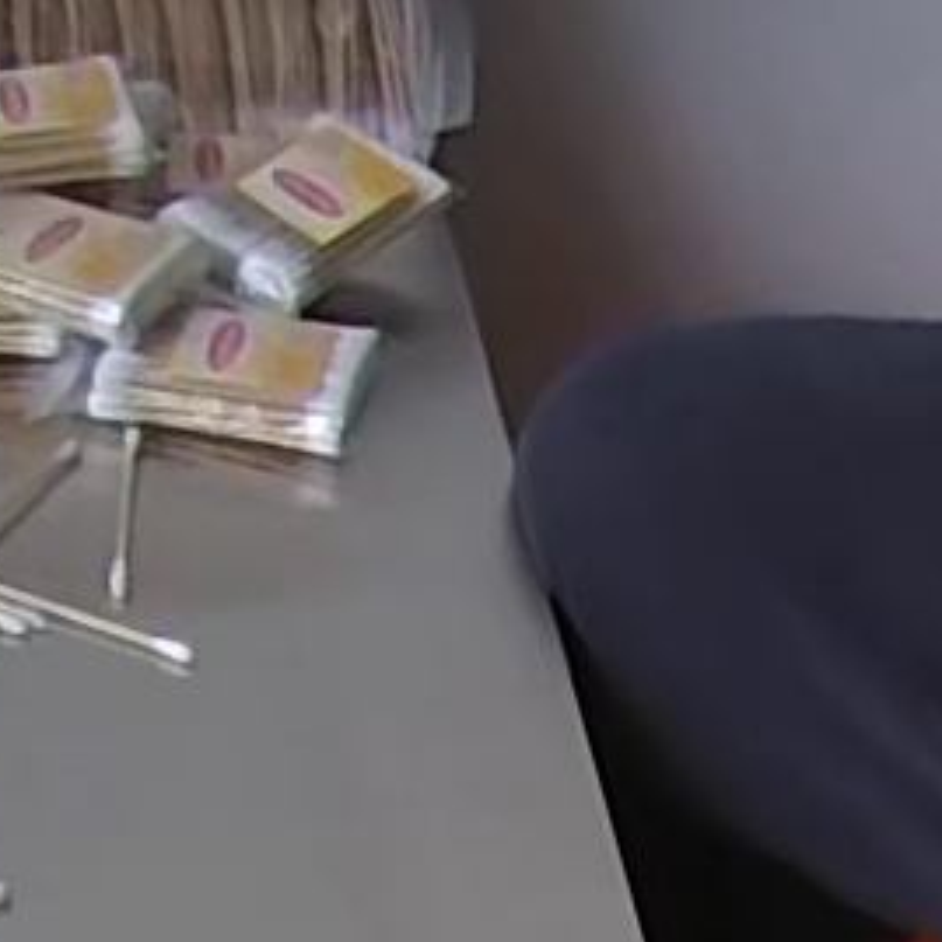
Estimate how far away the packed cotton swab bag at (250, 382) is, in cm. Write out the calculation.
Edge pixels: (101, 354), (362, 396)
Physical size ≈ 7.6 cm
Size in the image = √((362 - 101)² + (396 - 354)²) = 264 px
Focal length ≈ 2010 px
Distance from the camera = focal length × physical size / size in the image = 2010 × 7.6 / 264 = 57.9 cm
